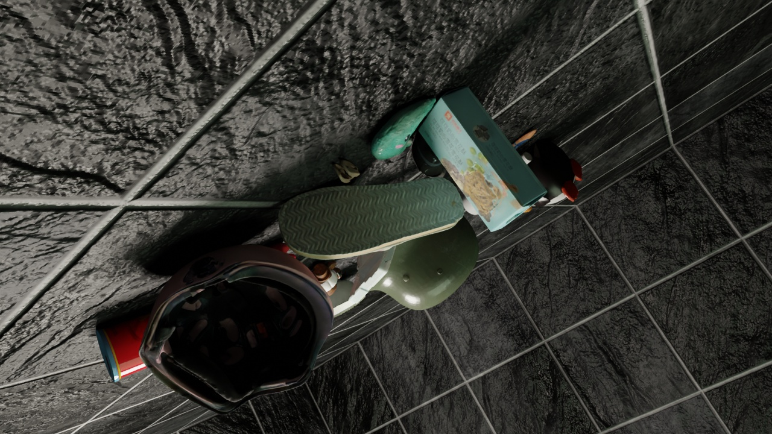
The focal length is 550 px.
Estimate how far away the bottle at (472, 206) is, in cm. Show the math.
Edge pixels: (466, 211), (523, 155)
True size ≈ 17.0 cm
Size in pixels = √((523 - 466)² + (211 - 155)²) = 80 px
Depth = focal length × true size / size in pixels = 550 × 17.0 / 80 = 116.9 cm
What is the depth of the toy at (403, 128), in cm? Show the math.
Edge pixels: (434, 97), (374, 157)
True size ≈ 10.5 cm
Size in pixels = √((434 - 374)² + (157 - 97)²) = 85 px
Depth = focal length × true size / size in pixels = 550 × 10.5 / 85 = 67.9 cm
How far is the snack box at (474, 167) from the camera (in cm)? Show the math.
Edge pixels: (437, 101), (521, 213)
True size ≈ 17.8 cm
Size in pixels = √((521 - 437)² + (213 - 101)²) = 140 px
Depth = focal length × true size / size in pixels = 550 × 17.8 / 140 = 69.9 cm
